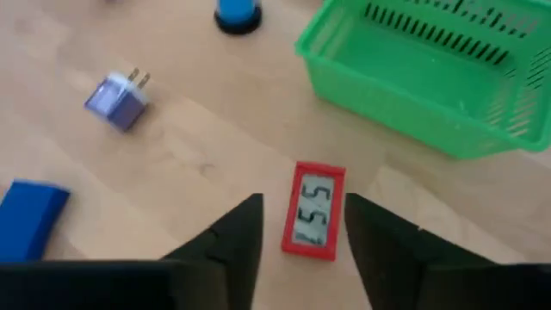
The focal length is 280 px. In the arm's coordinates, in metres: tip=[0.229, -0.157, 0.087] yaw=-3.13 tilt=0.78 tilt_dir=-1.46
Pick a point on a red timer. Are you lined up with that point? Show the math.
Red timer: pixel (312, 220)
Where the gripper would land if lowered vertically: (306, 233)
Gap right in the image ≈ 0.005 m
Gap up in the image ≈ 0.008 m
Image right, in the arm's axes = (cos(yaw), sin(yaw)) = (cos(-3.13), sin(-3.13)) = (-1.000, -0.012)
Image up, in the arm's axes = (-sin(yaw), cos(yaw)) = (0.012, -1.000)
Move = gap right · image right + gap up · image up = 0.005 · (-1.000, -0.012) + 0.008 · (0.012, -1.000) = (-0.005, -0.008) m
Target = tip + move = (0.229, -0.157) + (-0.005, -0.008) = (0.224, -0.165) m
Length of the move = √((-0.005)² + (-0.008)²) = 0.009 m
Lined up (within 0.02 m)? 0.009 < 0.02, so yes
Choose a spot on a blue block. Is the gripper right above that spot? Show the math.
Blue block: pixel (33, 202)
Where the gripper would land if lowered vertically: (306, 233)
Gap right in the image ≈ -0.195 m
Gap up in the image ≈ 0.022 m
Image right, in the arm's axes = (cos(yaw), sin(yaw)) = (cos(-3.13), sin(-3.13)) = (-1.000, -0.012)
Image up, in the arm's axes = (-sin(yaw), cos(yaw)) = (0.012, -1.000)
Move = gap right · image right + gap up · image up = -0.195 · (-1.000, -0.012) + 0.022 · (0.012, -1.000) = (0.195, -0.020) m
Target = tip + move = (0.229, -0.157) + (0.195, -0.020) = (0.424, -0.177) m
Length of the move = √(0.195² + (-0.020)²) = 0.196 m
Lined up (within 0.02 m)? 0.196 ≥ 0.02, so no
